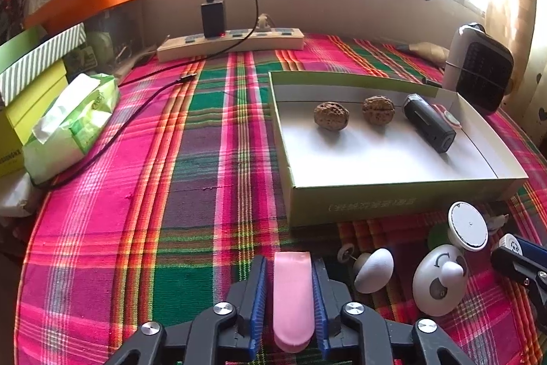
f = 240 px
grip width for the walnut at (331, 115) (meters): 0.03
real distance the green-sided box at (363, 171) to the walnut at (331, 115) (meters): 0.05
the plaid cloth depth (from camera) (meters): 0.14
